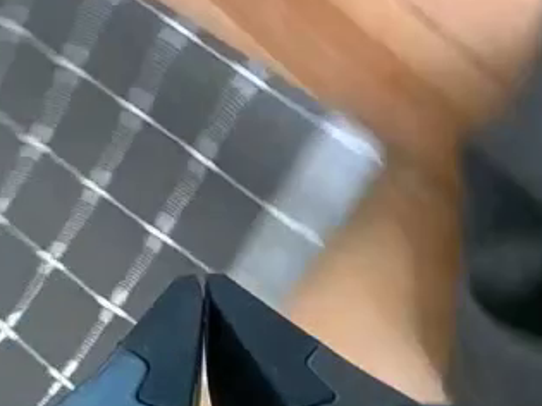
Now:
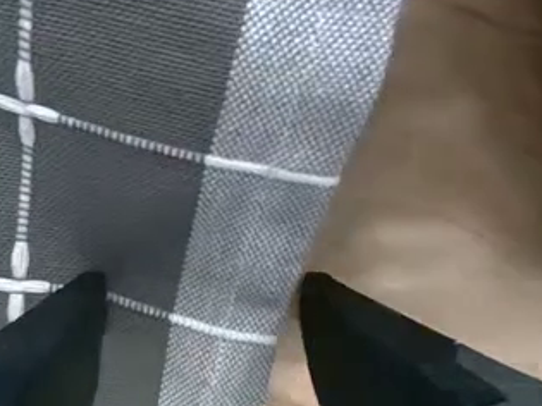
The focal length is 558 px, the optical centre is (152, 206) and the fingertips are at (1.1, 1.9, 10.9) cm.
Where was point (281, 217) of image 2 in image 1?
[289, 247]
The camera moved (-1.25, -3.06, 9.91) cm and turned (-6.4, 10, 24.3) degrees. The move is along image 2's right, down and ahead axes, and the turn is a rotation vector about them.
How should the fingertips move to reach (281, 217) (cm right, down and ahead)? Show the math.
In image 1: (289, 247)
Lens distortion: small
Without the rotation = (289, 247) rotated by (6.4, -10, -24.3) degrees = (184, 148)
Parallax in x = 184 − 281 = -97 px
Pixels from centre = 184 − 152 = 32 px
Depth = (focal length × move right − pixels from centre × move ahead) ÷ parallax = (558 × (-1.25) − 32 × 9.91) ÷ (-97) = (-697.5 − 317.12) ÷ (-97) = -1014.62 ÷ (-97) = 10.5 cm
Right of the camera = (x − centre x) × depth ÷ focal length = (281 − 152) × 10.5 ÷ 558 = 2.4 cm
Down from the camera = (y − centre y) × depth ÷ focal length = (217 − 206) × 10.5 ÷ 558 = 0.2 cm
Offset = (right, down, depth) − fingertips = (2.4, 0.2, 10.5) − (1.1, 1.9, 10.9) = (1.3, -1.7, -0.4) cm
Is that point where the fingertips would close? maybe
